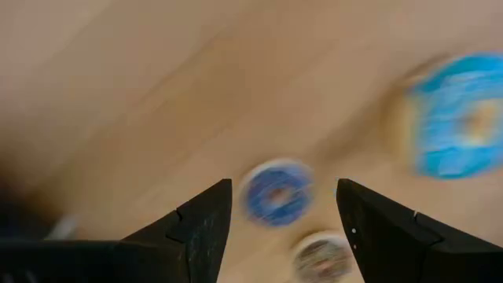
In image terms, the vertical direction the small brown donut @ [321, 255] must move to reach the small purple-iced donut @ [277, 192] is up.
The gripper backs away from the small brown donut @ [321, 255] by moving to the left.
